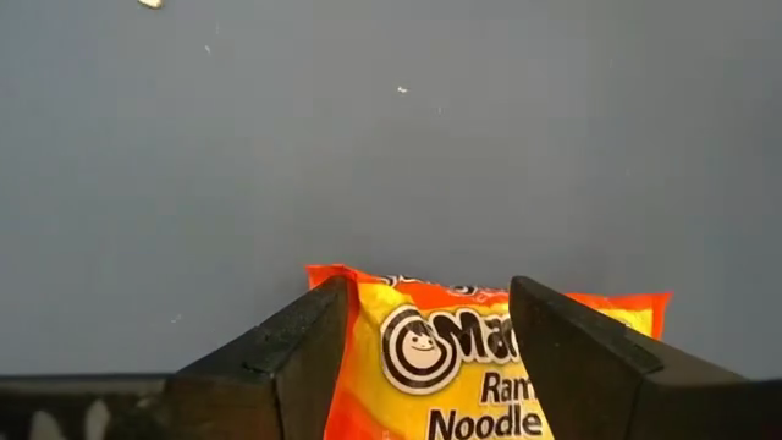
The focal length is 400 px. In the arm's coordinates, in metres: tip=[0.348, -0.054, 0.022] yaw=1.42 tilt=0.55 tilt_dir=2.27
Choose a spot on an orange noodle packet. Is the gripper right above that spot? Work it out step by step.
Orange noodle packet: pixel (471, 359)
Where the gripper would land: (431, 292)
Error right in the image ≈ 0.010 m
Error up in the image ≈ -0.018 m
Image right, in the arm's axes = (cos(yaw), sin(yaw)) = (cos(1.42), sin(1.42)) = (0.150, 0.989)
Image up, in the arm's axes = (-sin(yaw), cos(yaw)) = (-0.989, 0.150)
Move = error right * image right + error up * image up = 0.010 * (0.150, 0.989) + (-0.018) * (-0.989, 0.150) = (0.019, 0.007) m
Goal = tip + move = (0.348, -0.054) + (0.019, 0.007) = (0.367, -0.047) m
Length of the move = sqrt(0.019^2 + 0.007^2) = 0.02025 m
Lined up (within 0.02 m)? 0.02025 >= 0.02, so no
